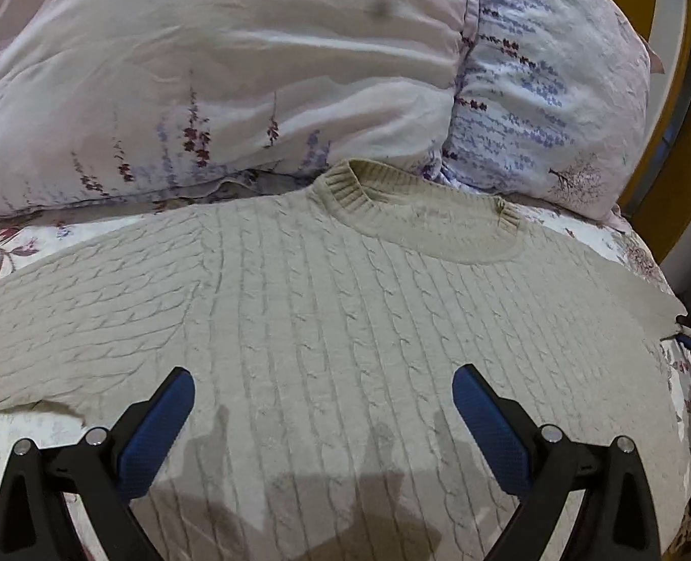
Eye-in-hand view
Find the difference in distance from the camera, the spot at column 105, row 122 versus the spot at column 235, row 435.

~2.4 cm

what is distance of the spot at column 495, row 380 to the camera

~17.0 cm

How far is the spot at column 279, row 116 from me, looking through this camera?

~19.9 cm

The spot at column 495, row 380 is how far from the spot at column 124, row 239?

~27.2 cm

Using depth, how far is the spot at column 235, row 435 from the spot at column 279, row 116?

~20.5 cm

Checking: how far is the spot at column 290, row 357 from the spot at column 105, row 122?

~20.6 cm

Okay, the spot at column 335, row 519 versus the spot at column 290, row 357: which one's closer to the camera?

the spot at column 335, row 519

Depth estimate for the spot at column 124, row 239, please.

~18.6 cm

